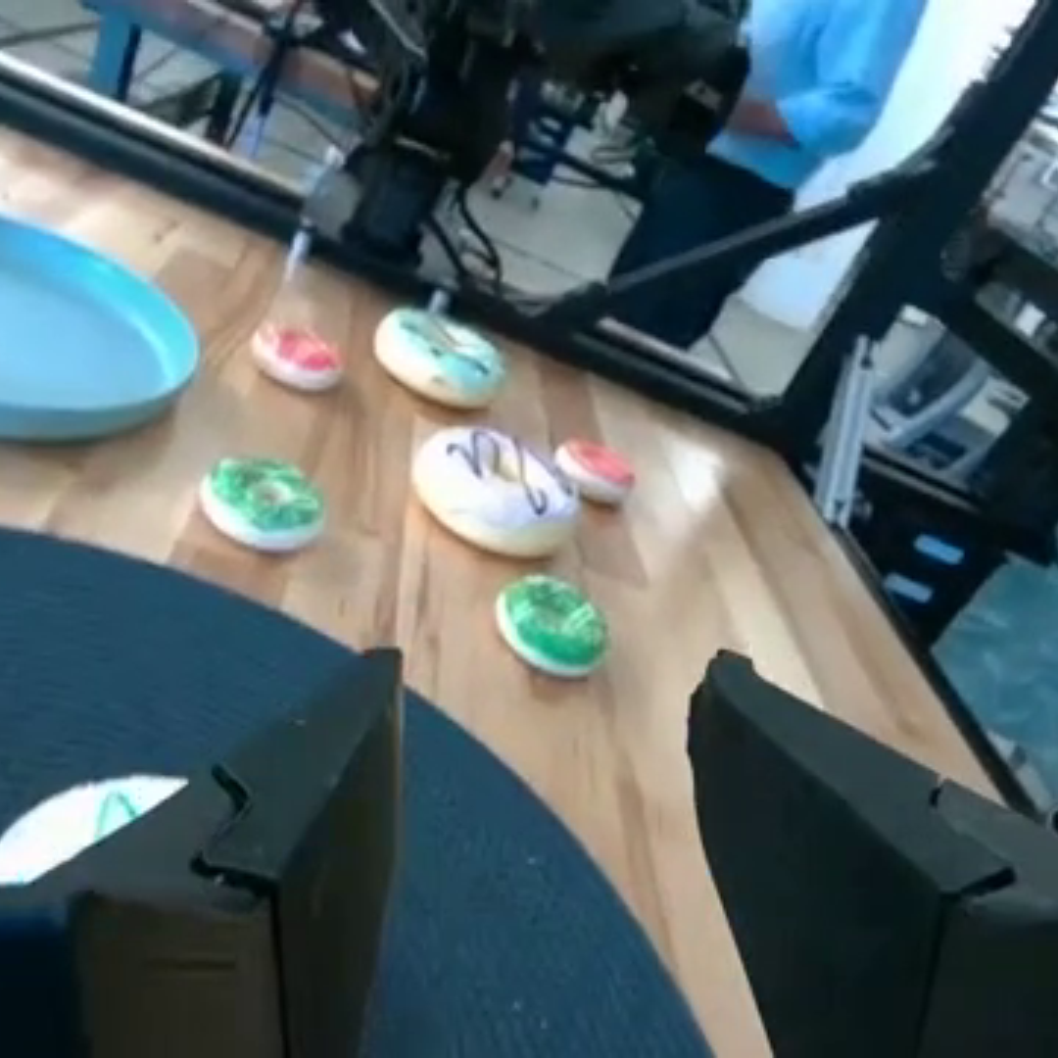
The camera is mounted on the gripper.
I'm curious how wide the white donut seen at <501, 498> is. [meters]
Answer: ~0.084 meters
How far into the scene is the white donut seen at <501, 498>, counting from the camera, in meters?
Answer: ~0.444 meters
